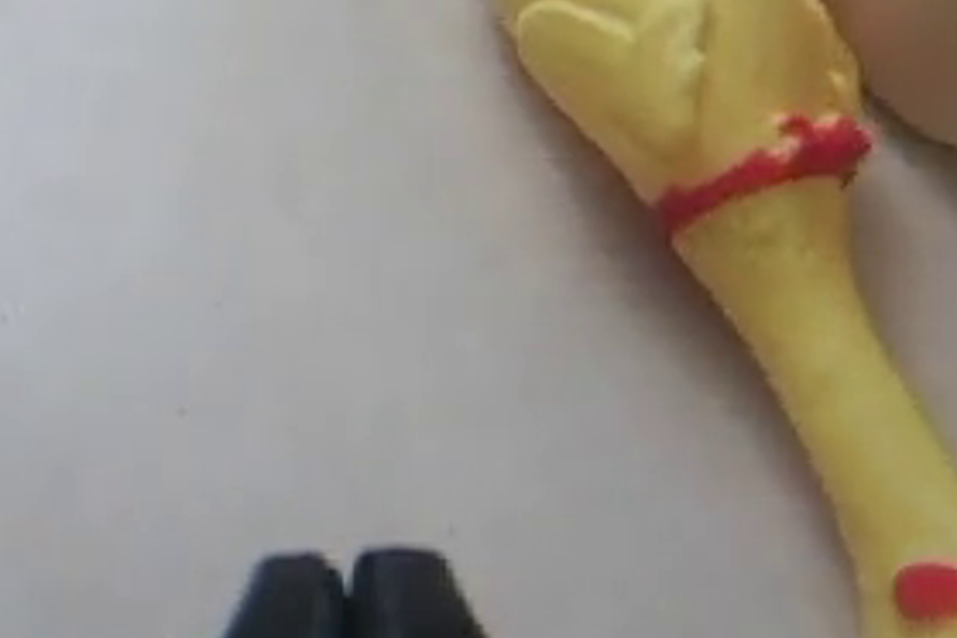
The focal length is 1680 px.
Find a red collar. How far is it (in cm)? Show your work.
Position in the image: (821, 149)
Edge pixels: (655, 200), (864, 132)
Size in pixels = sqrt((864 - 655)^2 + (200 - 132)^2) = 220 px
True size ≈ 4.8 cm
Depth = focal length * true size / size in pixels = 1680 * 4.8 / 220 = 36.7 cm
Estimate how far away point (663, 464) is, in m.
0.391
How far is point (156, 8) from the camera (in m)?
0.438
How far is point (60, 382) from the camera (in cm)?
39.0
